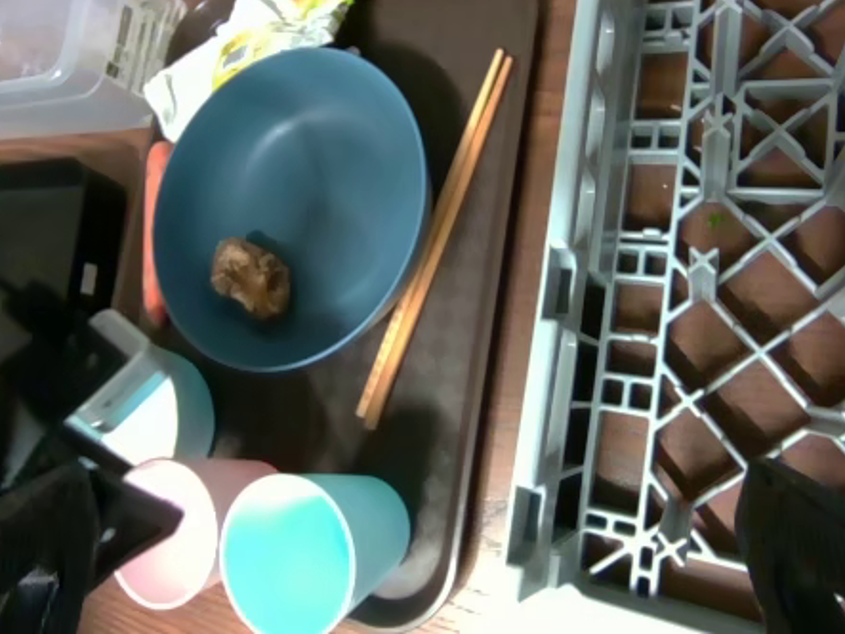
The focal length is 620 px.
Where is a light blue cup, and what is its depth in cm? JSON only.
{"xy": [317, 529], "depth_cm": 34.2}
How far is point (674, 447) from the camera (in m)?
0.09
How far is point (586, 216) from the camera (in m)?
0.28
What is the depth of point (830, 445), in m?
0.28
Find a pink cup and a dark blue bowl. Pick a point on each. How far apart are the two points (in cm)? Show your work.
Pink cup: pixel (172, 570), depth ≈ 32.0 cm
Dark blue bowl: pixel (296, 176), depth ≈ 42.6 cm
Offset in the image plane ≈ 22.7 cm
Depth offset = 42.6 - 32.0 = 10.6 cm
Distance = √(offset in the image plane² + depth offset²) = √(22.7² + 10.6²) = 25.1 cm
